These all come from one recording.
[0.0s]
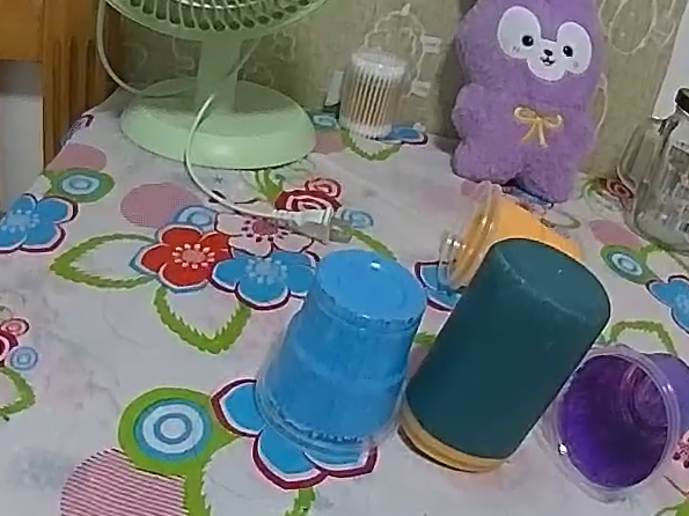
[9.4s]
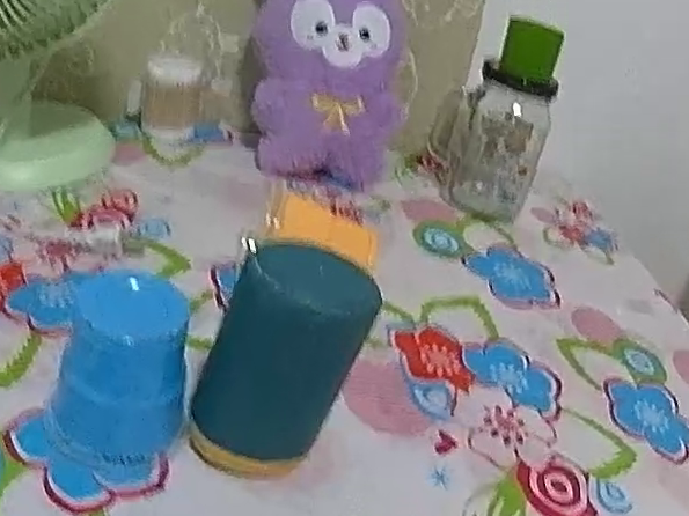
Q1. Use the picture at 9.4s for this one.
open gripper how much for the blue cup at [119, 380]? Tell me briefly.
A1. About 58 millimeters, judging by the image.

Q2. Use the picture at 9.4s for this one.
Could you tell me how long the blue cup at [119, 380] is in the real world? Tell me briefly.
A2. 97 millimeters.

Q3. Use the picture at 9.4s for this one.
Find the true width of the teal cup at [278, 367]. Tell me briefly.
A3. It measures about 60 millimeters.

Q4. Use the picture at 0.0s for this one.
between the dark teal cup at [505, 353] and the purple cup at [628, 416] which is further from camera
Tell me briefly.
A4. The purple cup is farther.

